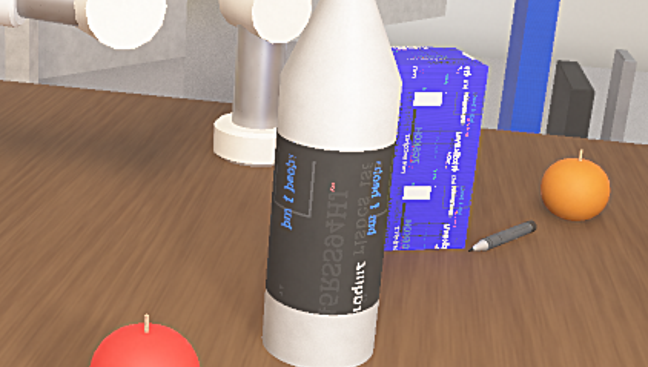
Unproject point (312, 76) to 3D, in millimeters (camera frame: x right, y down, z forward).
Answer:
(-7, -65, 635)

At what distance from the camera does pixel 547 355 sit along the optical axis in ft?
2.437

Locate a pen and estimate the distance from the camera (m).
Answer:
(504, 237), 0.920 m

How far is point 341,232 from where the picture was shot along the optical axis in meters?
0.661

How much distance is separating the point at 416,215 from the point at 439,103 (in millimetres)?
96

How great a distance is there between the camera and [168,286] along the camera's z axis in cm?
78.8

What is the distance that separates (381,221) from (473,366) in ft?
0.401

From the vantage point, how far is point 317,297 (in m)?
0.675

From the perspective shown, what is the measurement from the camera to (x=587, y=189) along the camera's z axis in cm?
96.4

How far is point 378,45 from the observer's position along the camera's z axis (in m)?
0.641

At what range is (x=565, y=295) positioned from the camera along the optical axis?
83.9 cm

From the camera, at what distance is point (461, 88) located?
33.75 inches

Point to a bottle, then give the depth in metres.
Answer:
(333, 158), 0.644 metres

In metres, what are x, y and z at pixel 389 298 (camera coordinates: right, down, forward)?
(0.048, 0.086, 0.804)
